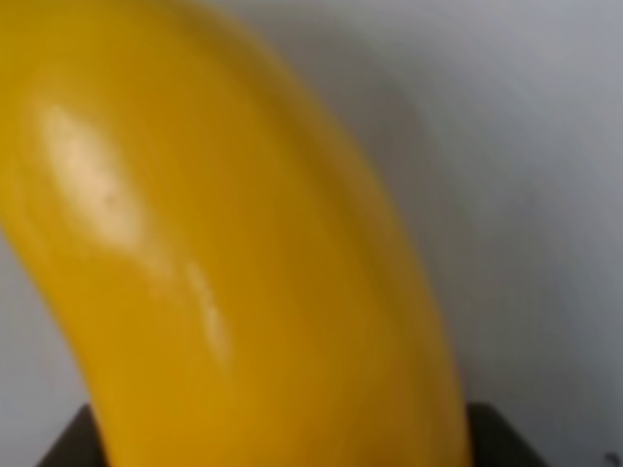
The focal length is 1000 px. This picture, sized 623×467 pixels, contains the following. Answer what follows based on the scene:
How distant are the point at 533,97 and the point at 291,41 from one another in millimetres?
34

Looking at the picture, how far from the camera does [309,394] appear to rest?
0.278 ft

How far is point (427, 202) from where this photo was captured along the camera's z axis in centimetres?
14.1

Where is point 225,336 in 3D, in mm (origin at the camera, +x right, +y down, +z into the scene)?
(-7, 9, 86)

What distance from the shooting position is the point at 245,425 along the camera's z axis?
0.09 meters

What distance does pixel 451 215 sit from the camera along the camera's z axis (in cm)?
14.2

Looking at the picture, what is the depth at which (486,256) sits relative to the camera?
144mm

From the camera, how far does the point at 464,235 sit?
0.14 m

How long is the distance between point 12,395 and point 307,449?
71 mm

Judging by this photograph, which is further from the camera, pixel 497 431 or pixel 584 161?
pixel 584 161

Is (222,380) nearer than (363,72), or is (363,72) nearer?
(222,380)

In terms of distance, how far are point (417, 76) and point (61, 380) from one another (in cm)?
6.6

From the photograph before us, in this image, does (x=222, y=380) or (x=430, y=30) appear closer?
(x=222, y=380)

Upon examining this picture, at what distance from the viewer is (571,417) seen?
149 mm

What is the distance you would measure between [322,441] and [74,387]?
6.7 centimetres

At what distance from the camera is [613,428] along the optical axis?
0.15 m

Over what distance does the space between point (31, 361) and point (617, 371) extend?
0.274ft

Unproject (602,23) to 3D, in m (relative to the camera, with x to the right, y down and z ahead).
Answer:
(0.040, -0.029, 0.138)

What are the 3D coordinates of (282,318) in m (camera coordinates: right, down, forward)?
(-0.002, 0.007, 0.086)

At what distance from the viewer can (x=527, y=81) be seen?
13.9cm
